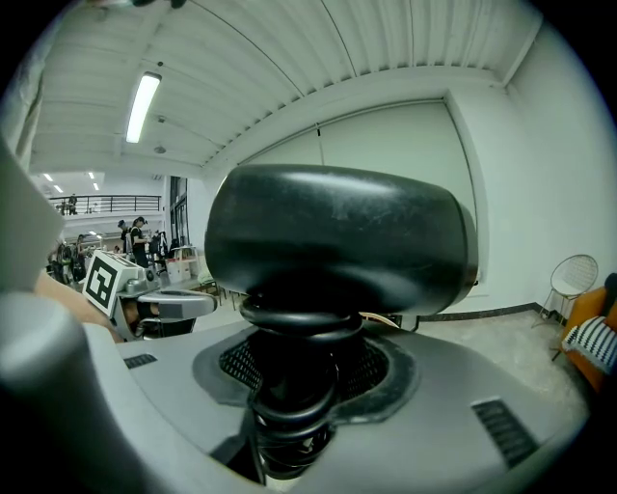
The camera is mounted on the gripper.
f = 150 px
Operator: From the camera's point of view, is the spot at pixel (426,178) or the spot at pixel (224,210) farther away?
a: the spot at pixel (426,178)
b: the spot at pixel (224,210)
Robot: a
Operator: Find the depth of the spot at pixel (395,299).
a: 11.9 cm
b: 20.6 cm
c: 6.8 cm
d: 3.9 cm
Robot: c
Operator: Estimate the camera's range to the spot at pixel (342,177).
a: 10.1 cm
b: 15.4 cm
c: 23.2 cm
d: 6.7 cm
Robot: d
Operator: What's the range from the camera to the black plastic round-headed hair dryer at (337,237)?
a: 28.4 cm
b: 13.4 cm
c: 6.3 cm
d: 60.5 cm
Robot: c
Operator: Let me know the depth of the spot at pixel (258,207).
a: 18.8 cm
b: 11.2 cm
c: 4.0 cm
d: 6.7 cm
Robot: d
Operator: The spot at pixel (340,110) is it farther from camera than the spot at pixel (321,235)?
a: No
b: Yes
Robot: b
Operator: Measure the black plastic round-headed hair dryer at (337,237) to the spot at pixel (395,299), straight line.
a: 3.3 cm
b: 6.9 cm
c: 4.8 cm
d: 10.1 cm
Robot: c
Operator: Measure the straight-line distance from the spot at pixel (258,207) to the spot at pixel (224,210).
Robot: 2.1 cm
